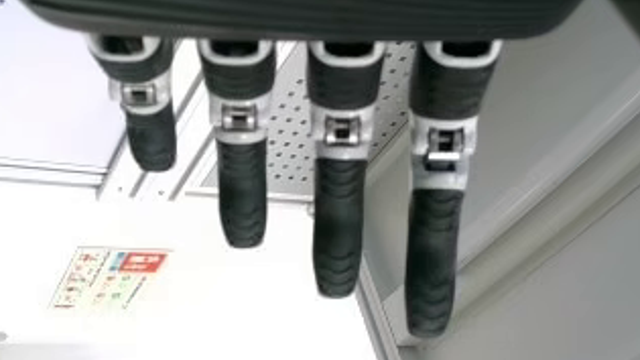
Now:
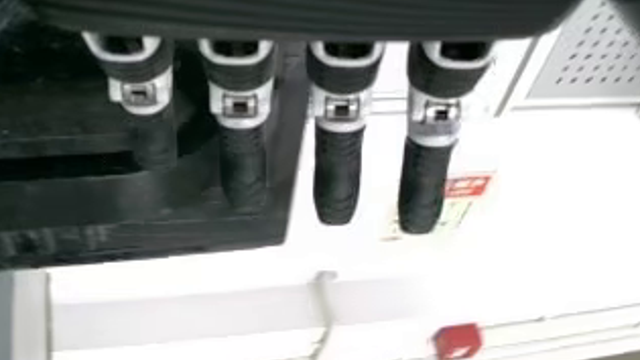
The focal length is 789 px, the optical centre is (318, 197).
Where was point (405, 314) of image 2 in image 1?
out of view
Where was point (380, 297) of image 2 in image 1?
out of view
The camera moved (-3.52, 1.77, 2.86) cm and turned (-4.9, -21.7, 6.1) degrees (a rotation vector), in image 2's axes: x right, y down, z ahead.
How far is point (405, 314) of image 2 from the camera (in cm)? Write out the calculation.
In image 1: out of view, so can't triangulate
Estimated depth ≈ 131.6 cm
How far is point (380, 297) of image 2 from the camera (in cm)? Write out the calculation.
In image 1: out of view, so can't triangulate
Estimated depth ≈ 132.3 cm
